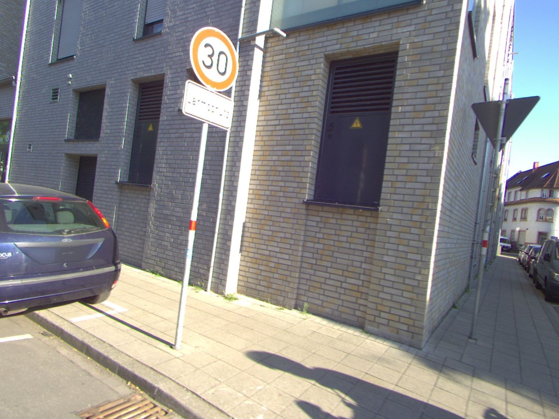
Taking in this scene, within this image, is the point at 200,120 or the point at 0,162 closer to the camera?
the point at 200,120

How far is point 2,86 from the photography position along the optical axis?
37.9 ft

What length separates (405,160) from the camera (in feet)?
15.4

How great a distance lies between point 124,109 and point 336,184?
17.0 feet

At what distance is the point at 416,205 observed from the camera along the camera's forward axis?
4541 mm

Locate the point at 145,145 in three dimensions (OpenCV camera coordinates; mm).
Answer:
(-2942, -1352, 7521)

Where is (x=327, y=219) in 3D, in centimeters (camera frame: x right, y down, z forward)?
(73, 16, 527)

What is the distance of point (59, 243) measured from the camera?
357cm

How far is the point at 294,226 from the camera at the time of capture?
5.46 meters

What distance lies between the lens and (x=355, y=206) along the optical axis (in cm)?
513

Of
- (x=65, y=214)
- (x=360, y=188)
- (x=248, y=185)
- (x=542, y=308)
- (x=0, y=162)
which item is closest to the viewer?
(x=65, y=214)

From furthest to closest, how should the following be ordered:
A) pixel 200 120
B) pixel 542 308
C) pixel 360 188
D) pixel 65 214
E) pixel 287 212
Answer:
pixel 542 308
pixel 287 212
pixel 360 188
pixel 65 214
pixel 200 120

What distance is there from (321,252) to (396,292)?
4.03ft

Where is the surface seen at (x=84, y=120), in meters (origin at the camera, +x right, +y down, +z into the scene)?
(-5.05, -2.22, 8.86)

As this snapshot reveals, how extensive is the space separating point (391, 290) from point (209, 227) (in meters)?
3.16

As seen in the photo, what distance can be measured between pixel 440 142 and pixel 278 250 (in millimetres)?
2763

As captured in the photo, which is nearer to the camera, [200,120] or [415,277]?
[200,120]

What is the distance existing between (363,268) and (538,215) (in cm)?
6047

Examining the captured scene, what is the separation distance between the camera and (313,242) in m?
5.36

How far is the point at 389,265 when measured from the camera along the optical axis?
15.2 ft

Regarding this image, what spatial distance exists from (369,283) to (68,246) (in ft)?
12.4

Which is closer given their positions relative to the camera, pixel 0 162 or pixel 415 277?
pixel 415 277

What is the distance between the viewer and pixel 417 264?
4470 millimetres
